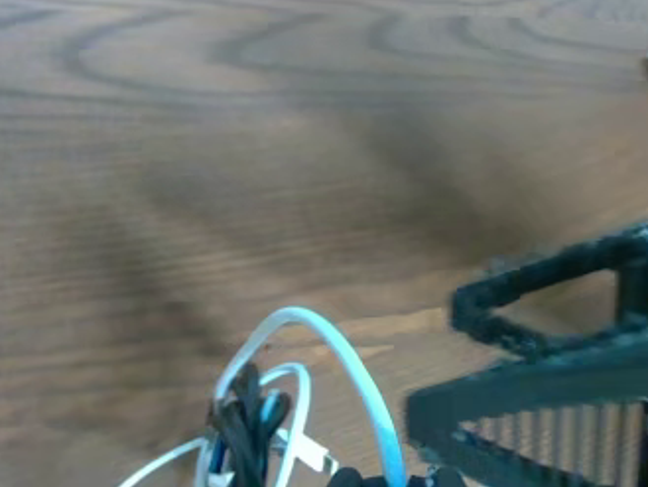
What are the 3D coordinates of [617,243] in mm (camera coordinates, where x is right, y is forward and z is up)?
(101, 210, 0)

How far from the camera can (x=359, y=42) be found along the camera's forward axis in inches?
21.60

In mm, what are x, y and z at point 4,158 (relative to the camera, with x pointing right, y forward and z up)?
(-190, 411, 50)

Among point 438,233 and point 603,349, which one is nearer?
point 603,349

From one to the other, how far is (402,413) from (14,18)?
14.42 inches

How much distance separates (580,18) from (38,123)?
0.541m

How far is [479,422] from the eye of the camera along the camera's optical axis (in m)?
0.149

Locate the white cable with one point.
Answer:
(341, 347)

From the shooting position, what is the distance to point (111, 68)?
0.462m

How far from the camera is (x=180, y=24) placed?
0.497 meters

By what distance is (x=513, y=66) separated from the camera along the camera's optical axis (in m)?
0.602

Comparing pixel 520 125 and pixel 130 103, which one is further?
pixel 520 125

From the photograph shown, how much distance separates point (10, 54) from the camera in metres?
0.444

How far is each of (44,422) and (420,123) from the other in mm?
349

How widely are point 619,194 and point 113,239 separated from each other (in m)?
0.437

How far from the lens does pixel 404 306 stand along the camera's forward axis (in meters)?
0.449

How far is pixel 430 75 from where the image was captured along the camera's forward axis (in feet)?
1.835
